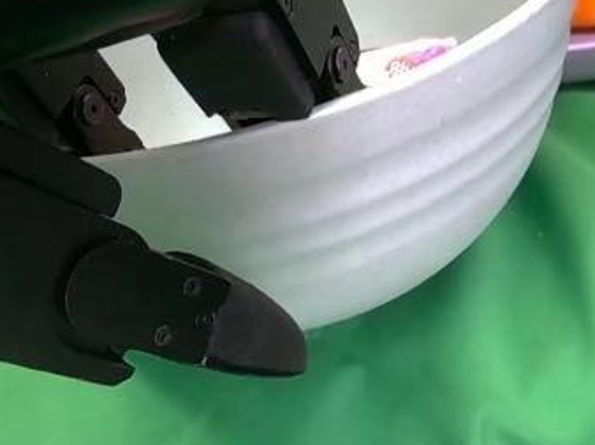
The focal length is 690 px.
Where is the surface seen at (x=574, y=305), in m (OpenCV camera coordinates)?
(0.081, 0.024, 0.207)

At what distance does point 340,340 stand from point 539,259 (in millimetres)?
69

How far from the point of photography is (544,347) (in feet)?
0.648

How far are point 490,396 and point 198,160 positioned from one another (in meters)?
0.112

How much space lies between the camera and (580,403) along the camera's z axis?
18.3 cm

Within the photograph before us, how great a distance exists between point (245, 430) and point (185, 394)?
0.025m

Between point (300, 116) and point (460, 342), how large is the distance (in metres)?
0.111

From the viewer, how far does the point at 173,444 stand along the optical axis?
198mm

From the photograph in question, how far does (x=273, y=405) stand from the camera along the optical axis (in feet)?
0.659

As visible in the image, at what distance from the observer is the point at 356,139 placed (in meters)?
0.123

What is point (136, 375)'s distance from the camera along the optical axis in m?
0.221

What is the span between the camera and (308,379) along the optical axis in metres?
0.205

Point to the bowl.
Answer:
(391, 176)

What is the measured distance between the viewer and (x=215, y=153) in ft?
0.391

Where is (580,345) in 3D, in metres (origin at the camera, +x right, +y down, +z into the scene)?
(0.078, 0.034, 0.196)
